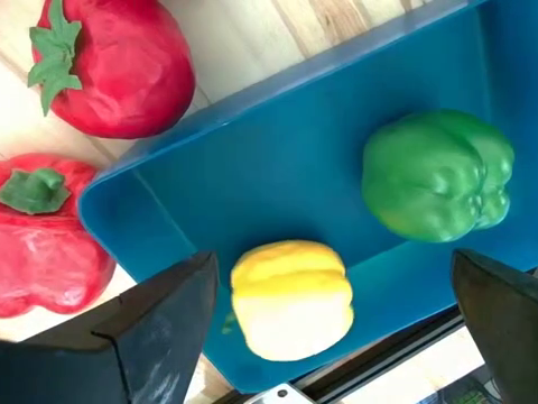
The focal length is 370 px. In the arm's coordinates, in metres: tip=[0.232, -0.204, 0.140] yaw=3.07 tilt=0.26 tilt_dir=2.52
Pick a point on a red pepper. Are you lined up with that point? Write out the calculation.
Red pepper: at (26, 262)
Spot straight below the gripper: (268, 128)
Gap right in the picture ≈ -0.127 m
Gap up in the picture ≈ -0.039 m
Picture right, in the arm's axes = (cos(yaw), sin(yaw)) = (cos(3.07), sin(3.07)) = (-0.997, 0.072)
Picture up, in the arm's axes = (-sin(yaw), cos(yaw)) = (-0.072, -0.997)
Move = gap right × picture right + gap up × picture up = -0.127 × (-0.997, 0.072) + (-0.039) × (-0.072, -0.997) = (0.129, 0.030) m
Target = tip + move = (0.232, -0.204) + (0.129, 0.030) = (0.361, -0.174) m
Distance to move = √(0.129² + 0.030²) = 0.132 m
Lined up (within 0.02 m)? 0.132 ≥ 0.02, so no
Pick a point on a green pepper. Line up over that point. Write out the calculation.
Green pepper: at (437, 155)
Spot straight below the gripper: (268, 128)
Gap right in the picture ≈ 0.079 m
Gap up in the picture ≈ 0.001 m
Picture right, in the arm's axes = (cos(yaw), sin(yaw)) = (cos(3.07), sin(3.07)) = (-0.997, 0.072)
Picture up, in the arm's axes = (-sin(yaw), cos(yaw)) = (-0.072, -0.997)
Move = gap right × picture right + gap up × picture up = 0.079 × (-0.997, 0.072) + 0.001 × (-0.072, -0.997) = (-0.079, 0.005) m
Target = tip + move = (0.232, -0.204) + (-0.079, 0.005) = (0.153, -0.199) m
Distance to move = √((-0.079)² + 0.005²) = 0.079 m
Lined up before moving (within 0.02 m)? 0.079 ≥ 0.02, so no
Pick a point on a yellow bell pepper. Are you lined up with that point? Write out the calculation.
Yellow bell pepper: at (290, 284)
Spot straight below the gripper: (268, 128)
Gap right in the picture ≈ 0.004 m
Gap up in the picture ≈ -0.084 m
Picture right, in the arm's axes = (cos(yaw), sin(yaw)) = (cos(3.07), sin(3.07)) = (-0.997, 0.072)
Picture up, in the arm's axes = (-sin(yaw), cos(yaw)) = (-0.072, -0.997)
Move = gap right × picture right + gap up × picture up = 0.004 × (-0.997, 0.072) + (-0.084) × (-0.072, -0.997) = (0.002, 0.084) m
Target = tip + move = (0.232, -0.204) + (0.002, 0.084) = (0.234, -0.120) m
Distance to move = √(0.002² + 0.084²) = 0.084 m
Lined up (within 0.02 m)? 0.084 ≥ 0.02, so no
